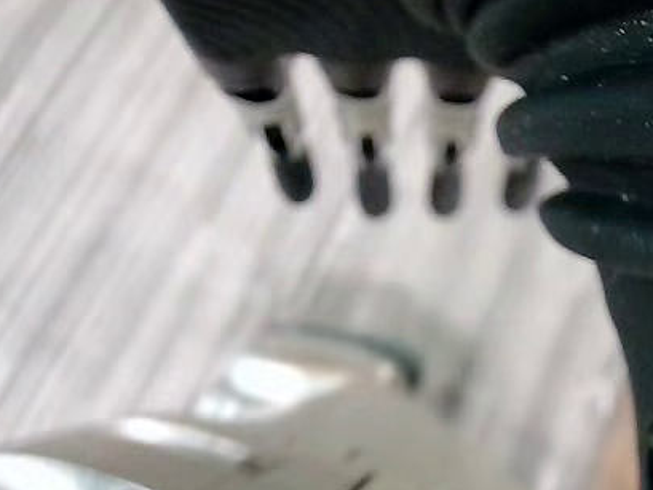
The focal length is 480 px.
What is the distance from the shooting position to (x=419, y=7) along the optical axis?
0.268 feet

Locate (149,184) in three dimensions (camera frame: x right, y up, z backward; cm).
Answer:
(-19.5, 6.5, -58.6)

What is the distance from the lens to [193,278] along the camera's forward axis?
0.560 meters

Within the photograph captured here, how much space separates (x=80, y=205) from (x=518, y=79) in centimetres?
58.8

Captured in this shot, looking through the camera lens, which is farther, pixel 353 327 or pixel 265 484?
pixel 353 327

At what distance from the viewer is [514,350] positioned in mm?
534

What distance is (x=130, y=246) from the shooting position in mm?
570

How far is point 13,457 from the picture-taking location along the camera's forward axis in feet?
0.524

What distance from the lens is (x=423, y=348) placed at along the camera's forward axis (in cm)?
53.6

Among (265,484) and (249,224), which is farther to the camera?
(249,224)

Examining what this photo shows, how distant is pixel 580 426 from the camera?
0.513 metres

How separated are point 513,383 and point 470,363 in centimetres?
5.7

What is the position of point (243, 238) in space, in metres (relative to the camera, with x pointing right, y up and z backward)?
(-0.091, 0.005, -0.568)

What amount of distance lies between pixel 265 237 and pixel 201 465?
0.413 meters

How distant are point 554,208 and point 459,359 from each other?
493 mm

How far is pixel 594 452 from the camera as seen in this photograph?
0.506 m

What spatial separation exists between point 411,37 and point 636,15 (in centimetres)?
5.3

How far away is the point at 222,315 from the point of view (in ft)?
1.803

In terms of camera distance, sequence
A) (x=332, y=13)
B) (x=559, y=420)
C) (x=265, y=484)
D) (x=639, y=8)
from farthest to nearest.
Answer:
1. (x=559, y=420)
2. (x=265, y=484)
3. (x=332, y=13)
4. (x=639, y=8)

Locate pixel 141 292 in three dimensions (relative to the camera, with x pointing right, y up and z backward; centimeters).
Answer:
(-20.0, -5.5, -55.8)

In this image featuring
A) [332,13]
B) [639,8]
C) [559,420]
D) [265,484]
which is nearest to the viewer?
[639,8]

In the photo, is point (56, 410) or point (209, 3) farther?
point (56, 410)

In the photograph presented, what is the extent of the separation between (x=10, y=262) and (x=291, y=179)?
0.503 m
